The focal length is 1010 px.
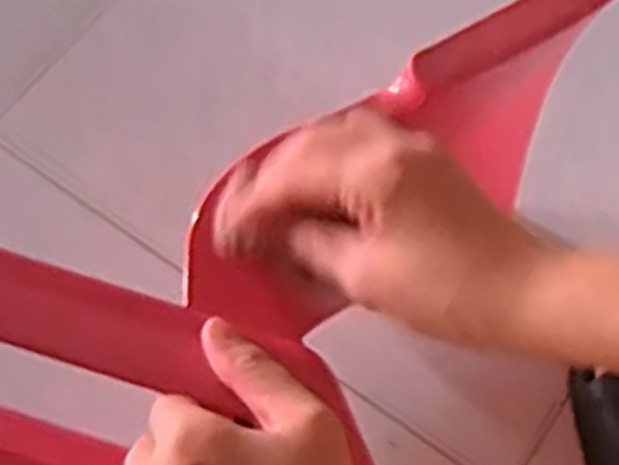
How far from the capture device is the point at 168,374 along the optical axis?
404mm

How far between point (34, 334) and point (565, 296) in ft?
0.685

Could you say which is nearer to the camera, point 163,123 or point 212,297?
point 212,297

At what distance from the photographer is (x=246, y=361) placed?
15.52 inches

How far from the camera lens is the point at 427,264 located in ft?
1.302

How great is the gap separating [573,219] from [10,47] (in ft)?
1.681

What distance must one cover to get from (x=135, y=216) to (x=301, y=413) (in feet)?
1.585

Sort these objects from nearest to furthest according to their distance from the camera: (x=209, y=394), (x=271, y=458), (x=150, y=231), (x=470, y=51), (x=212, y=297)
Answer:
(x=271, y=458) → (x=209, y=394) → (x=212, y=297) → (x=470, y=51) → (x=150, y=231)

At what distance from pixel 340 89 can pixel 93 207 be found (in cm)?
23.3

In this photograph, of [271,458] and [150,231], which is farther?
[150,231]

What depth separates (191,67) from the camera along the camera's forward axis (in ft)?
2.907

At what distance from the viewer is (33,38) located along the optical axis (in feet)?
2.961

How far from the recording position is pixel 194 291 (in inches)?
17.74

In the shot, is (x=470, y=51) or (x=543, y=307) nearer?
(x=543, y=307)

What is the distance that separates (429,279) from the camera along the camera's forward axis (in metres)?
0.398

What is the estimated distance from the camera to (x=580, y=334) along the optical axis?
0.374 m

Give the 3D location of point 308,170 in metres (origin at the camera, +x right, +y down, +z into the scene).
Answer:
(-0.001, -0.026, 0.426)

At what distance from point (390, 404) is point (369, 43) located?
334 mm

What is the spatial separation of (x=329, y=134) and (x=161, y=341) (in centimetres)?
11.2

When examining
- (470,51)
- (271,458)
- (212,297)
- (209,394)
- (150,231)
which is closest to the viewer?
(271,458)

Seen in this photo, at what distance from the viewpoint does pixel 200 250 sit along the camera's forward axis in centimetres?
46.5

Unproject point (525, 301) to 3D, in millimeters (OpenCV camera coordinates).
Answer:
(82, 26, 384)

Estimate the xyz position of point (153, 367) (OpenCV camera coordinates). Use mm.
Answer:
(-62, 54, 405)
